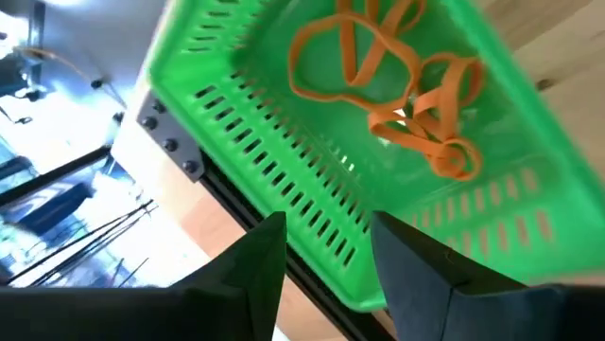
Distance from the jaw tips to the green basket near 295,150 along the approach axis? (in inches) ~2.5 inches
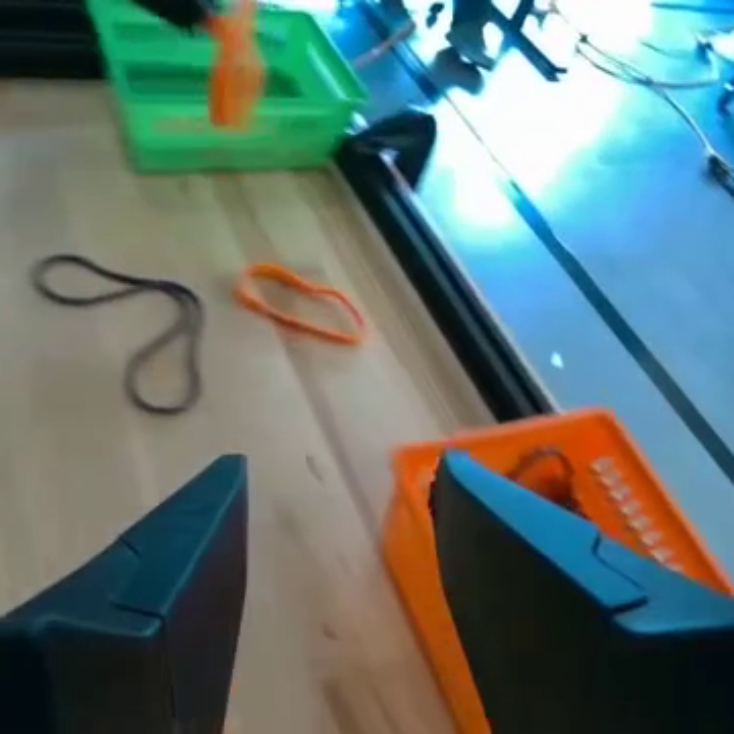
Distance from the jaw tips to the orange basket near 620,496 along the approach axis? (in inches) ~5.8 inches
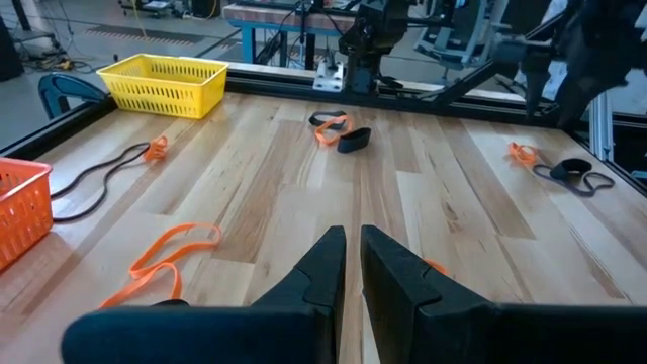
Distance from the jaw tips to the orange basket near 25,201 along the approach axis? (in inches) ~5.0 inches
